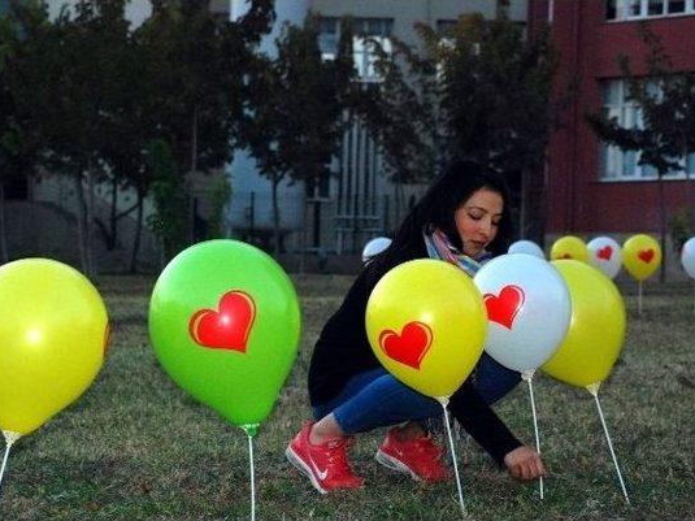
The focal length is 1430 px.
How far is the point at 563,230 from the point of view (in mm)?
28638

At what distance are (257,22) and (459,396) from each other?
21200 millimetres

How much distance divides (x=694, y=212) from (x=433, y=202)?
22.8 metres

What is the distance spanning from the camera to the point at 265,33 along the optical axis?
1012 inches

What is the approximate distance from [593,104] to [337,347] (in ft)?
77.6

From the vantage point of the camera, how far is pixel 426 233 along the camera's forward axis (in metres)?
5.09

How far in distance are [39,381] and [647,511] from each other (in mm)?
2105

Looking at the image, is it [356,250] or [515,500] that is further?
[356,250]

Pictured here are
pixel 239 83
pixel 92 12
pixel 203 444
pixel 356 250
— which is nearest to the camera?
pixel 203 444

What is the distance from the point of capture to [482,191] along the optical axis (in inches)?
198

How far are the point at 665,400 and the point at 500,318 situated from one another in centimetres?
343

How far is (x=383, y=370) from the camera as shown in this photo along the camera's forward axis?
5155 mm

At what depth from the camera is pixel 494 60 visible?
25103 mm

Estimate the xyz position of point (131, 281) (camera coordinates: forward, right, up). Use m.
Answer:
(23.11, -3.48, -0.34)

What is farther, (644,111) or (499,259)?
(644,111)

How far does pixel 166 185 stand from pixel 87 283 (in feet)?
63.4

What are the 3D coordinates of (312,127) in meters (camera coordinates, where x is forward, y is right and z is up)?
(25.76, -0.63, 2.39)

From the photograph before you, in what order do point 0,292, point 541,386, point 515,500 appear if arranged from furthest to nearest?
point 541,386 → point 515,500 → point 0,292

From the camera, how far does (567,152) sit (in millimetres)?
28714

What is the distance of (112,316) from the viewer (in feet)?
47.7

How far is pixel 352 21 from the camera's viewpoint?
92.2ft

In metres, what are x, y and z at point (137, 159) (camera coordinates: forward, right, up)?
(25.48, -3.74, 1.80)
